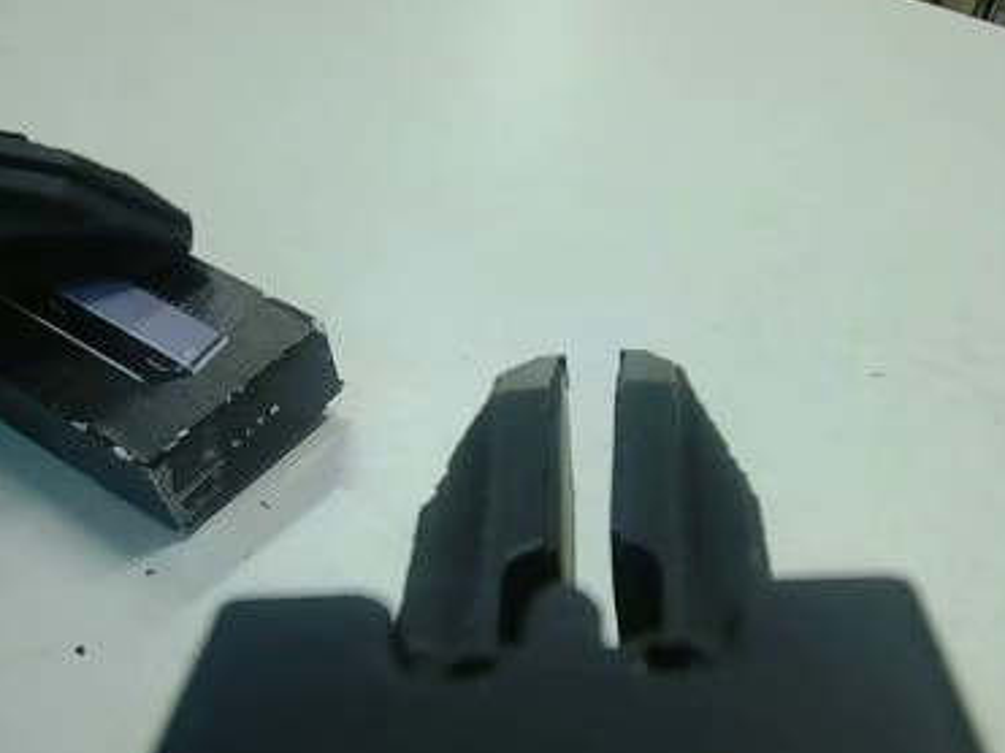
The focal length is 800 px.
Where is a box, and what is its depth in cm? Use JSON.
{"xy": [172, 385], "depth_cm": 18.6}
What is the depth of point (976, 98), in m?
0.439
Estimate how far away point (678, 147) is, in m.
0.359
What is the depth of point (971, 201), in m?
0.356
